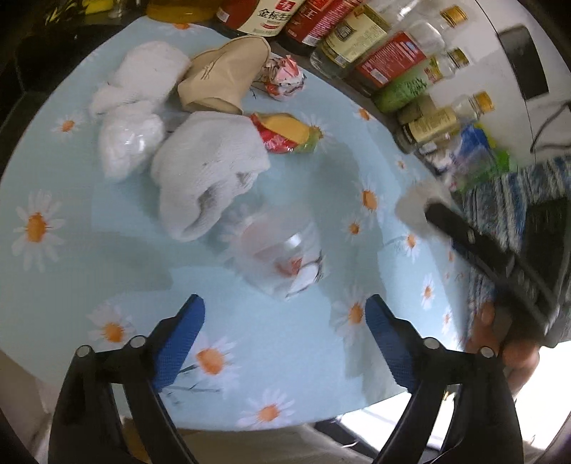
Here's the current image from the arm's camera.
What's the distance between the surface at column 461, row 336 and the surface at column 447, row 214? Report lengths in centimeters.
53.9
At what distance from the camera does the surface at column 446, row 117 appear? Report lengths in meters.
0.238
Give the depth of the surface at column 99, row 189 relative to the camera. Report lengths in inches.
4.6
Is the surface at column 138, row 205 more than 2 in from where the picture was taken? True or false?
True.
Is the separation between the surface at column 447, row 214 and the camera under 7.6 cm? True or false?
False.
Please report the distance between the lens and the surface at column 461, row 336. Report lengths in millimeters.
408
